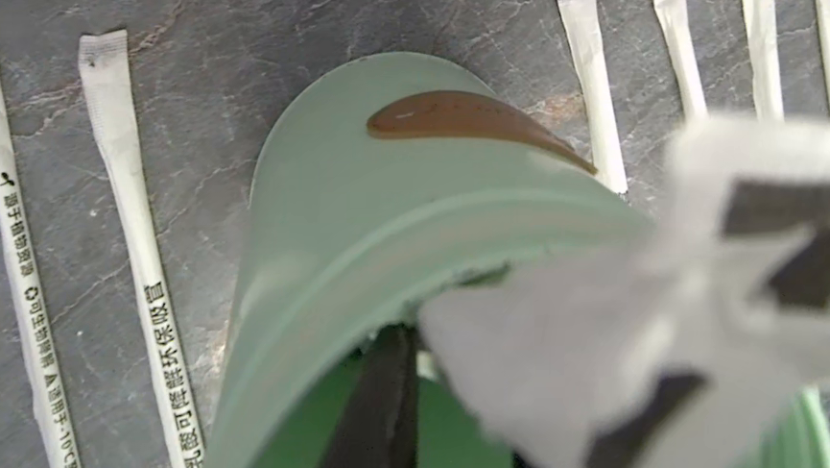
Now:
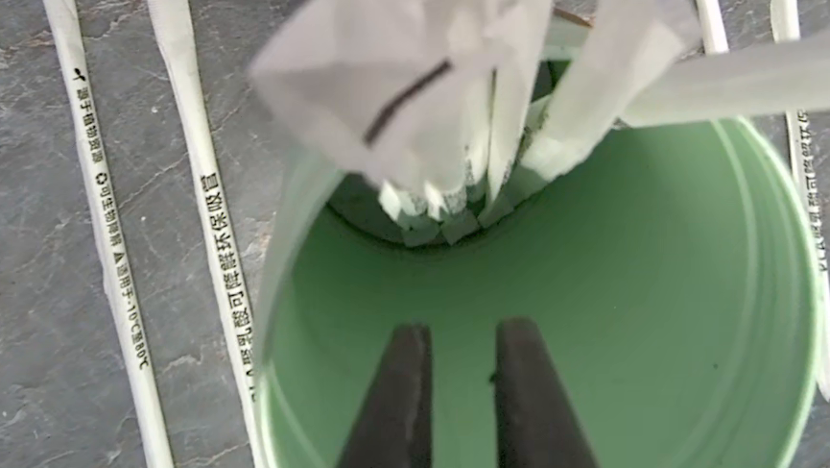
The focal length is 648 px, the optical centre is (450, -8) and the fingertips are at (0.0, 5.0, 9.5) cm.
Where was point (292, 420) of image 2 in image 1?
out of view
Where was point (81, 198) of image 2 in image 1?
[8, 314]
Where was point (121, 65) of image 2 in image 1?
[55, 165]
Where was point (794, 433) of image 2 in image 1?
out of view
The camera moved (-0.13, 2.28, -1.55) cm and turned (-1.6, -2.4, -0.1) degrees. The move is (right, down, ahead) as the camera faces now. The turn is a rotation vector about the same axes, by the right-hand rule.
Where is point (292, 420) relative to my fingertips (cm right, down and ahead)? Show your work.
Same point in image 1: out of view, so can't triangulate
Estimated depth ≈ 10.6 cm
Right of the camera ≈ -2.6 cm
Down from the camera ≈ 6.6 cm
Offset = (right, down, depth) - fingertips = (-2.6, 6.6, 10.6) - (0.0, 5.0, 9.5) = (-2.6, 1.6, 1.1) cm
Between the fingers? no
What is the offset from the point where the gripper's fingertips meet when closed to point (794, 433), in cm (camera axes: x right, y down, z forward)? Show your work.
Same point in image 1: out of view, so can't triangulate
Estimated depth ≈ 10.2 cm
Right of the camera ≈ 5.4 cm
Down from the camera ≈ 6.5 cm
Offset = (right, down, depth) - fingertips = (5.4, 6.5, 10.2) - (0.0, 5.0, 9.5) = (5.4, 1.5, 0.7) cm
Between the fingers? no
